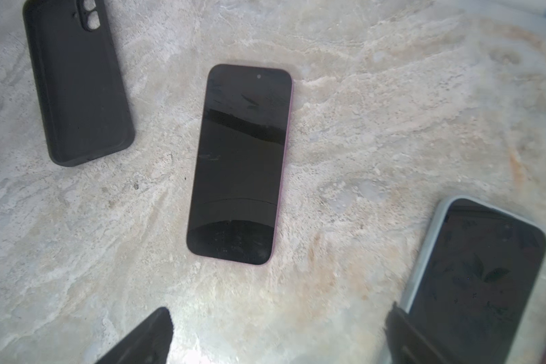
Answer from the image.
How far forward, along the gripper's axis, is the black phone case at column 78, row 77 from the tips of the jaws, in millimetres? Just the number. -> 169
camera image wise should i go up or down to be aiming at the black phone case at column 78, row 77 -> up
side-to-side offset of the black phone case at column 78, row 77 from fingertips
Give it in millimetres. -> left by 180
